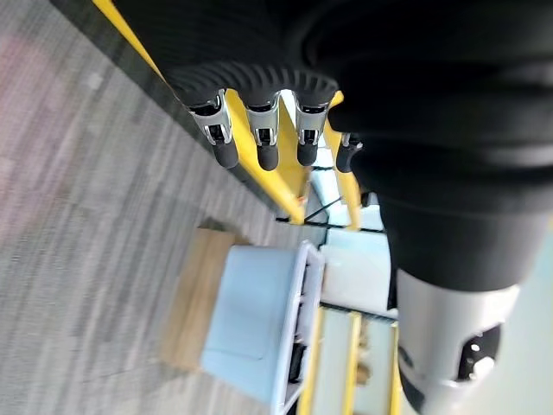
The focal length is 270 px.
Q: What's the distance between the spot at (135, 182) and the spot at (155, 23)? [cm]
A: 69.2 centimetres
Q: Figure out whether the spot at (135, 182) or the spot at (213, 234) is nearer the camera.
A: The spot at (135, 182)
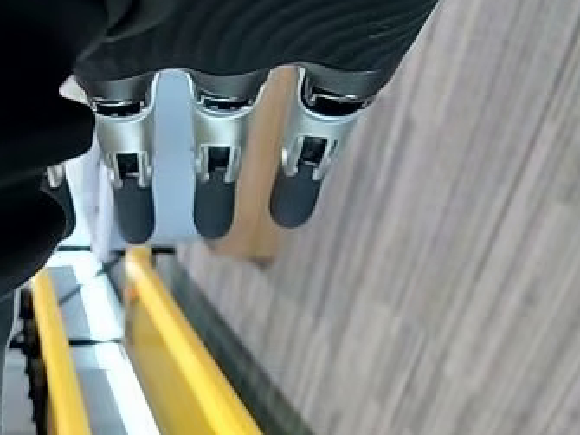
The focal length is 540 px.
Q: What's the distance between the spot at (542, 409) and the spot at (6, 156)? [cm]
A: 72.8 centimetres
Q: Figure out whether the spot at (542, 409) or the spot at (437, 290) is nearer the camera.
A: The spot at (542, 409)
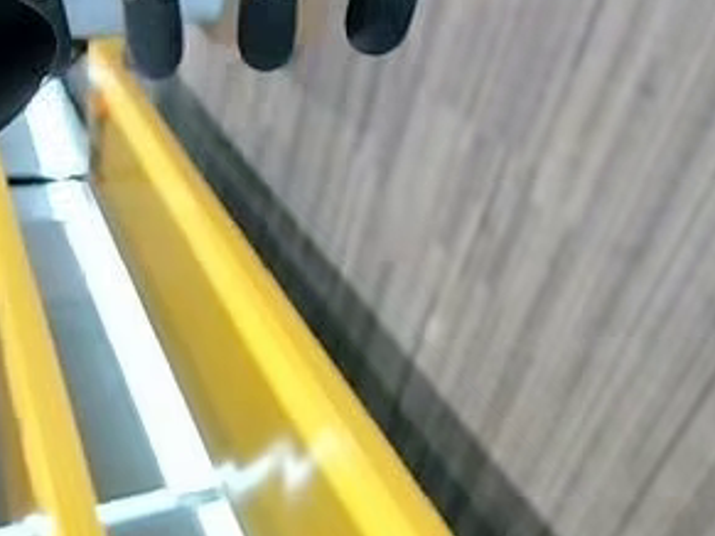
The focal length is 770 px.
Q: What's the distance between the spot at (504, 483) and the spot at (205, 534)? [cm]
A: 42.4 centimetres
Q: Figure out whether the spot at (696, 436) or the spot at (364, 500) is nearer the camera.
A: The spot at (696, 436)
